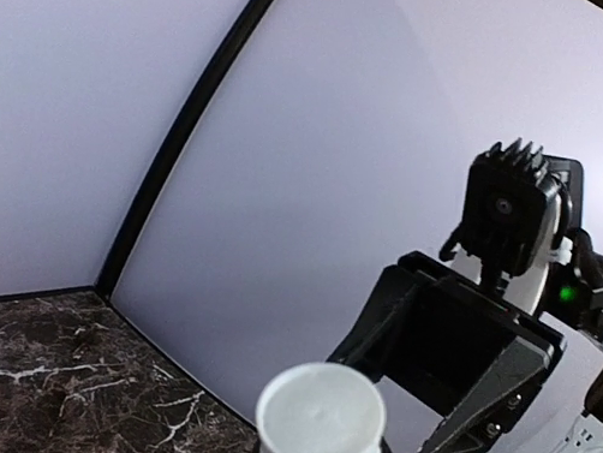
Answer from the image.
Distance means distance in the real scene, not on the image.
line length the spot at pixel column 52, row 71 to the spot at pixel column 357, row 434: 0.581 meters
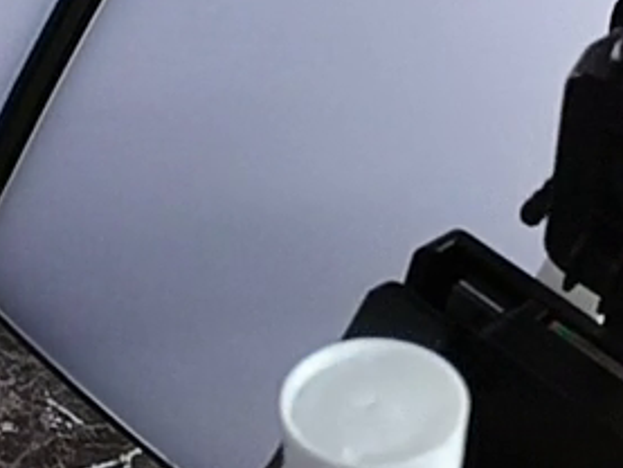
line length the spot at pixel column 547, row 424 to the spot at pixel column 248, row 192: 0.588 meters
